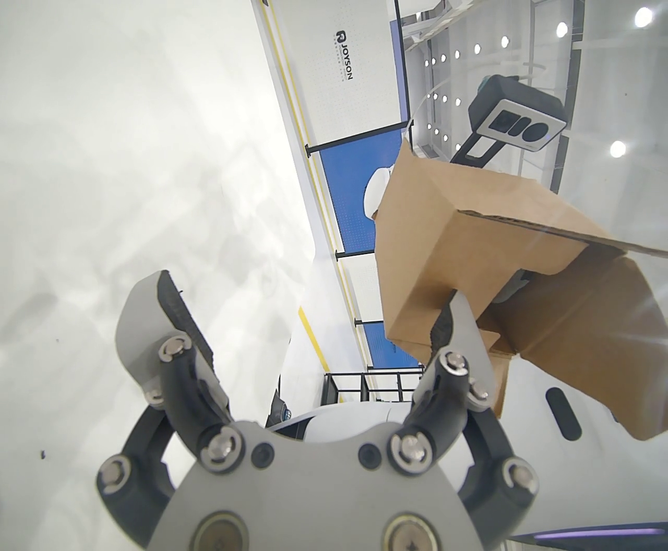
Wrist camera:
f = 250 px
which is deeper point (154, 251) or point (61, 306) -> point (154, 251)
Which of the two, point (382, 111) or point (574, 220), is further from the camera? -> point (382, 111)
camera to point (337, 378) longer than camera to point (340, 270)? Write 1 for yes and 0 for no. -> 0
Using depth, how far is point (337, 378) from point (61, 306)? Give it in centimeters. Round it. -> 280 cm
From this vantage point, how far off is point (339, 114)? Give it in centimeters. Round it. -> 259 cm
